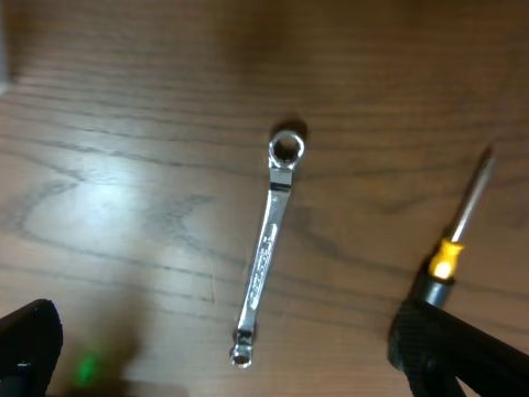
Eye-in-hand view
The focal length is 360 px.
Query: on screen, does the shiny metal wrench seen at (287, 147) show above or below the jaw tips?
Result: above
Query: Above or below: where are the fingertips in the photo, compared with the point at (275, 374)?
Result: above
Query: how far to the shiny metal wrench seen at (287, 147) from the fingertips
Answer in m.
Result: roughly 0.117 metres
